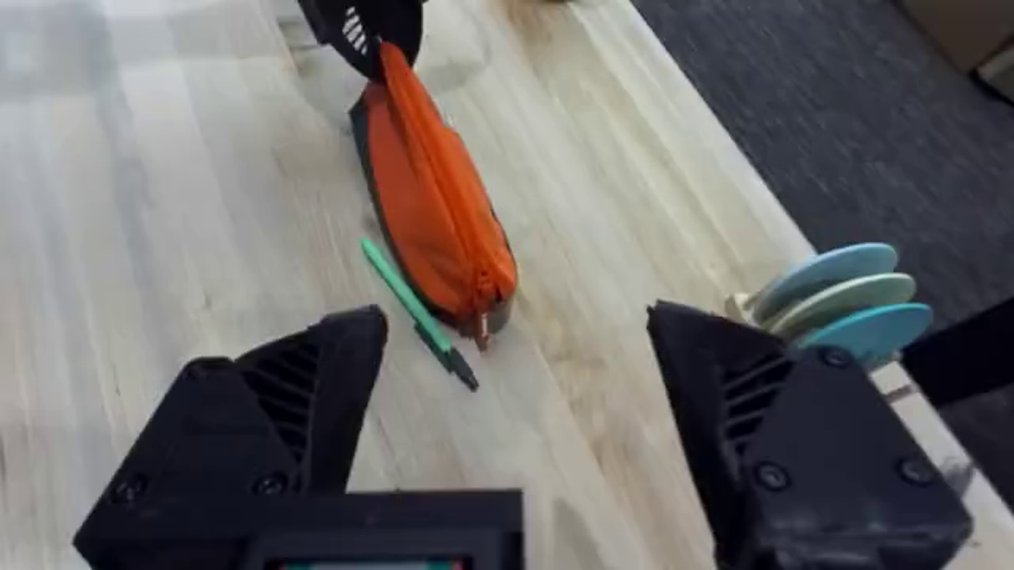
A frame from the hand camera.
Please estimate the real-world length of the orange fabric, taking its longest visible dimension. 19.2 centimeters
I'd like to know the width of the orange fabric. 7.6 centimeters
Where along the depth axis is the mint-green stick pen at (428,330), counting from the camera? 42.7 centimeters
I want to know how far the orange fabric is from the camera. 38.6 centimeters
